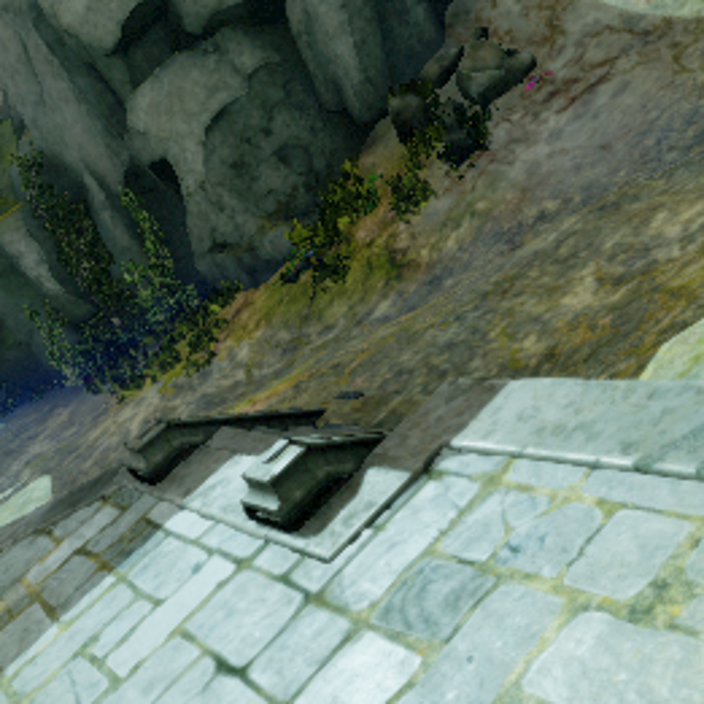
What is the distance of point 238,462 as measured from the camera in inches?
299

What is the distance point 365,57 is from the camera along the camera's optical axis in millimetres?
17776

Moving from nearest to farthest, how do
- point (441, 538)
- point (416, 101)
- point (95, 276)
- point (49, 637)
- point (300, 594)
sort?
point (441, 538), point (300, 594), point (49, 637), point (416, 101), point (95, 276)

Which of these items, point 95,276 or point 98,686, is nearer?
point 98,686

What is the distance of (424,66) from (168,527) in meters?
13.1

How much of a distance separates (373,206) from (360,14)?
3.84m

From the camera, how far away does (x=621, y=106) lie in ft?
46.9

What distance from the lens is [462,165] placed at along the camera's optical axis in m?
15.9

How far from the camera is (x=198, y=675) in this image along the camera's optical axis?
497 centimetres

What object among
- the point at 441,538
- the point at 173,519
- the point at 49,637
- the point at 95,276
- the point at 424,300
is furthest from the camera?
the point at 95,276

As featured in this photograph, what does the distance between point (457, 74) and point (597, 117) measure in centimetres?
310

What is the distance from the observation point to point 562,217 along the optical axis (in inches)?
507

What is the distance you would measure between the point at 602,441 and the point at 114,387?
706 inches

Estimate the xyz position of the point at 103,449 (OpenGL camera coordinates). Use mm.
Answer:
(-4623, -1932, -16622)

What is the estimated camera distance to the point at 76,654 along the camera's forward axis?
20.4 feet

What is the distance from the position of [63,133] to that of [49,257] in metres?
3.06

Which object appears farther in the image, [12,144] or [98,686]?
[12,144]

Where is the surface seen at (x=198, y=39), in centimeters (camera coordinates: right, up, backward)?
(-306, 625, -1940)

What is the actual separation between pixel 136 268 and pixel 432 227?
9.58 metres

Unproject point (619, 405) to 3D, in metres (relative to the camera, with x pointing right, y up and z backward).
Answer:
(1.52, -0.32, -4.79)

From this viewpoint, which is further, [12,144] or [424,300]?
[12,144]

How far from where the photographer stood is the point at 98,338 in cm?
2337

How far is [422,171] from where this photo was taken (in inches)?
652
